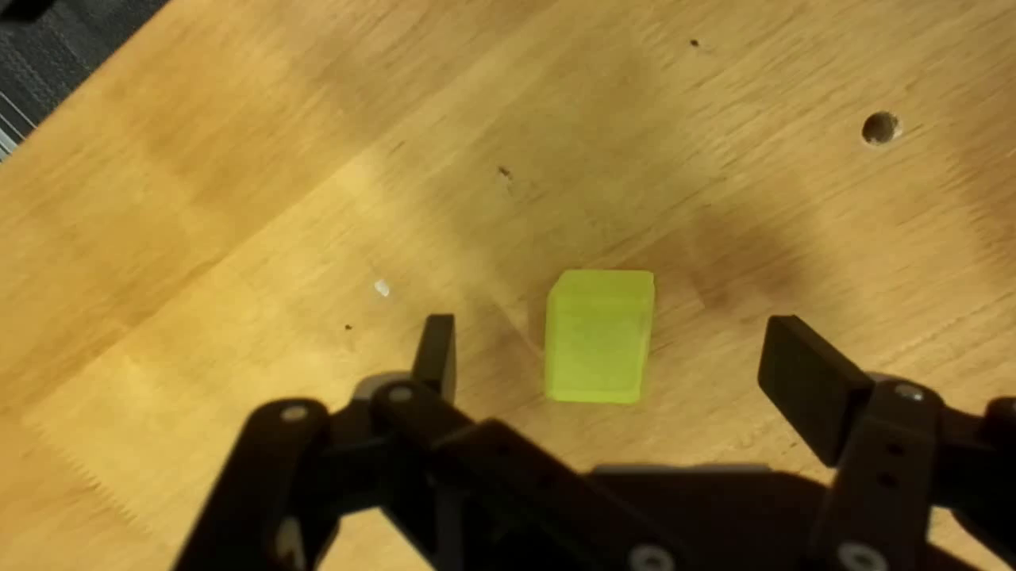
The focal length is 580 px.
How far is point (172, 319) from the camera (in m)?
0.205
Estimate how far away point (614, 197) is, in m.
0.181
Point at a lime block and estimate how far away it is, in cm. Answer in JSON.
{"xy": [599, 339], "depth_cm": 16.3}
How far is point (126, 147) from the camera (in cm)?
18.7
